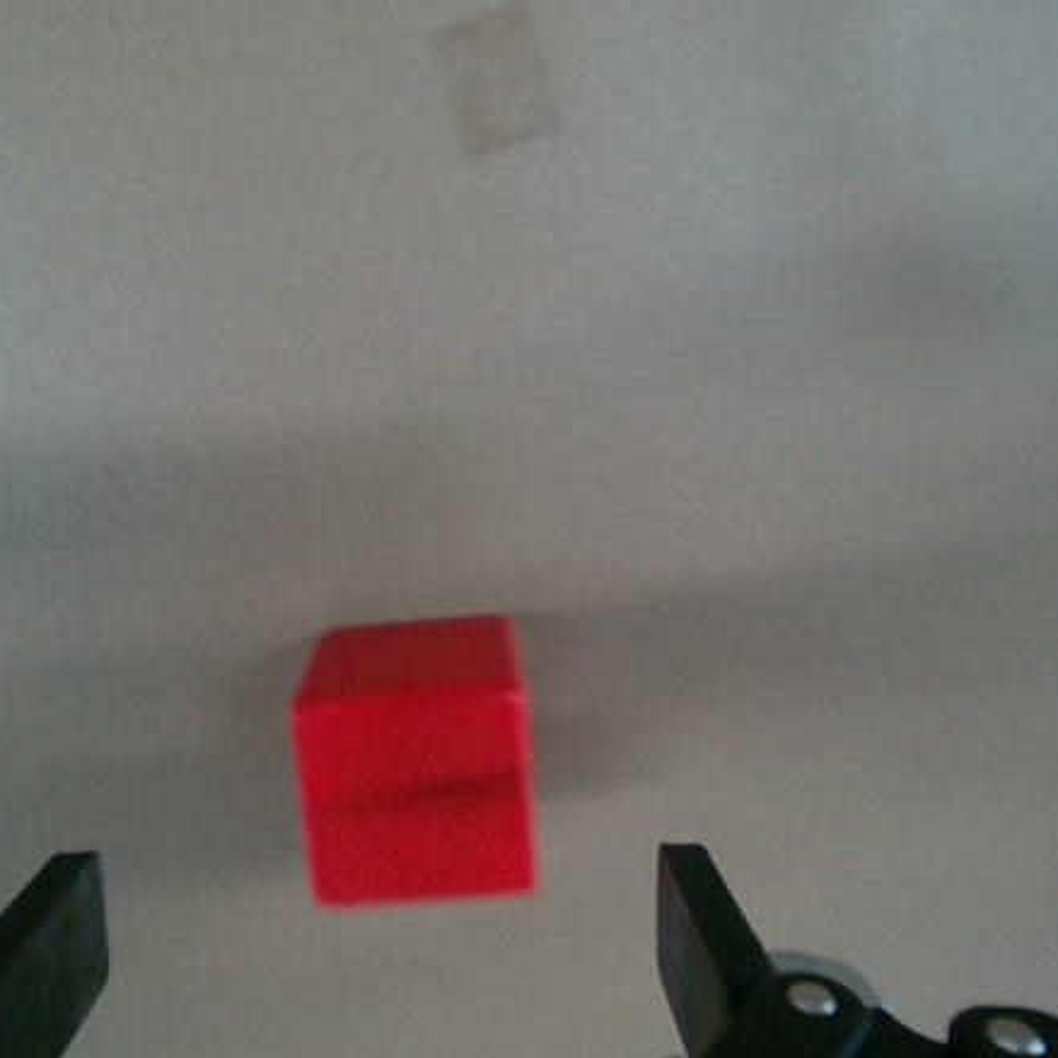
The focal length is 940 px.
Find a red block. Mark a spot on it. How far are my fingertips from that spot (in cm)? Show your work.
Where the fingertips would meet: pixel (385, 866), depth: about 16.4 cm
Red block: pixel (407, 708), depth: about 19.9 cm
Ahead = object depth - fingertip depth = 19.9 - 16.4 = 3.5 cm
Right of the fingertips: about 0.2 cm
Down from the fingertips: about -2.1 cm
Straight-line distance = sqrt(ahead^2 + right^2 + down^2) = sqrt(3.5^2 + 0.2^2 + (-2.1)^2) = 4.1 cm
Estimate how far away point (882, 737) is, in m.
0.244
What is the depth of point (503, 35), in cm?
20.8
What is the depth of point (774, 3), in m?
0.207
